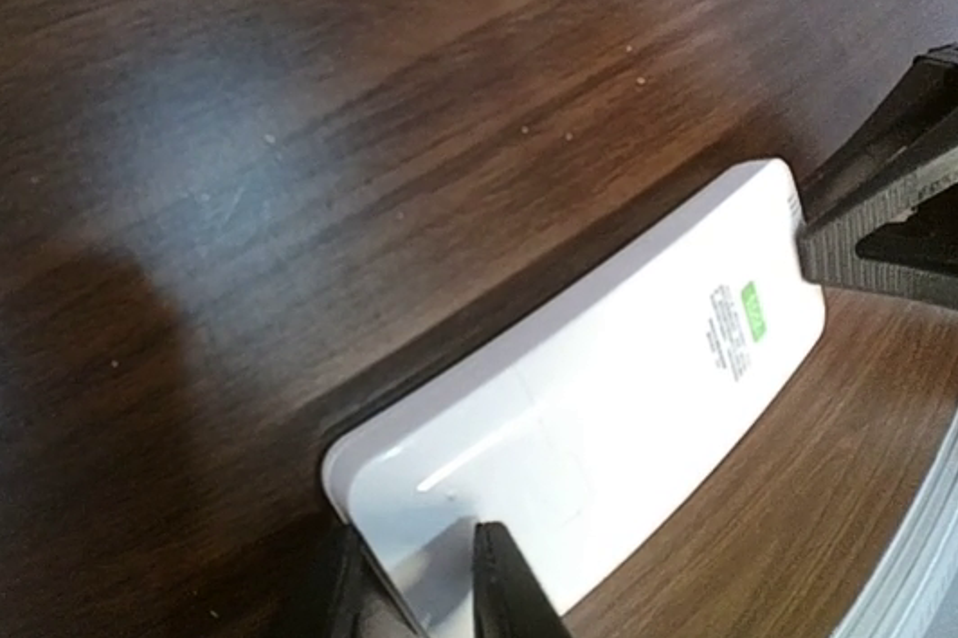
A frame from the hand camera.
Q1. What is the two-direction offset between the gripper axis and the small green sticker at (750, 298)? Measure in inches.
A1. right 3.1 in, up 0.8 in

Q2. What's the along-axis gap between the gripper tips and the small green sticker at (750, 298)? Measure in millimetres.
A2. 47 mm

